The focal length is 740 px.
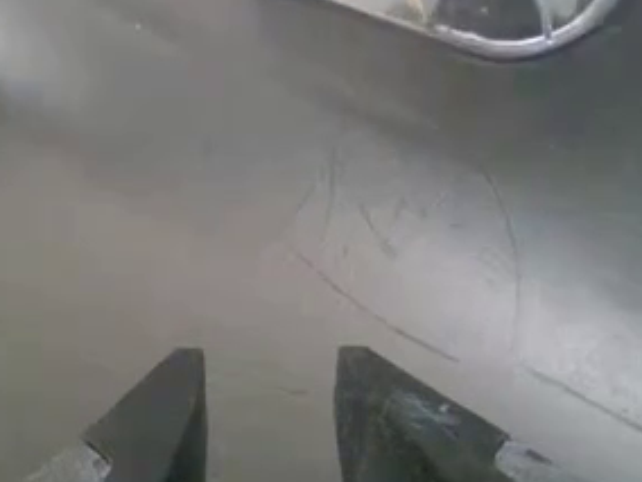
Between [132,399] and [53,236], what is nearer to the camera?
[132,399]

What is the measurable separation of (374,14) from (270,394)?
0.439 ft

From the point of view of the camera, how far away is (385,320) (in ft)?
0.710

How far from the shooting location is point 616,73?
0.224 m

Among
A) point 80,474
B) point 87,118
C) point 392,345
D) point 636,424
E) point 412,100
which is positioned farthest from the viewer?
point 87,118

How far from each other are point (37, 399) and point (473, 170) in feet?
0.530

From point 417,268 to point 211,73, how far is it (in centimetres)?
11.3

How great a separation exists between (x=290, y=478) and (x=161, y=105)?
0.485ft

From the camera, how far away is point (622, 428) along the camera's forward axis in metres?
0.188

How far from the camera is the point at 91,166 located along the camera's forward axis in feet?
0.908

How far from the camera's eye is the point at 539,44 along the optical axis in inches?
9.21

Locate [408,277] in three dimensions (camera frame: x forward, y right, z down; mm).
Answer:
(219, 24, 11)

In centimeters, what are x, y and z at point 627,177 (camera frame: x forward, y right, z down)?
(21.1, 7.9, -1.7)

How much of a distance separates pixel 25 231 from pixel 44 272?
0.022 m

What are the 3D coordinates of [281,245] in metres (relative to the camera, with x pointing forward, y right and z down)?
(0.237, -0.014, 0.002)

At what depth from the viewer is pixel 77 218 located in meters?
0.269

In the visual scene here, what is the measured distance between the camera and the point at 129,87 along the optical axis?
0.940 feet

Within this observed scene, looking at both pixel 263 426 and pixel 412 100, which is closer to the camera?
pixel 263 426

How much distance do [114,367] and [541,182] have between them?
0.143 meters

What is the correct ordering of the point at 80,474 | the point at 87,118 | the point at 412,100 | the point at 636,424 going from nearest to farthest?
1. the point at 80,474
2. the point at 636,424
3. the point at 412,100
4. the point at 87,118

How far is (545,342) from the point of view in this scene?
0.201 m

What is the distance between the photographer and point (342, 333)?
218 millimetres

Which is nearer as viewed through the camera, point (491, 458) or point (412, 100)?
point (491, 458)
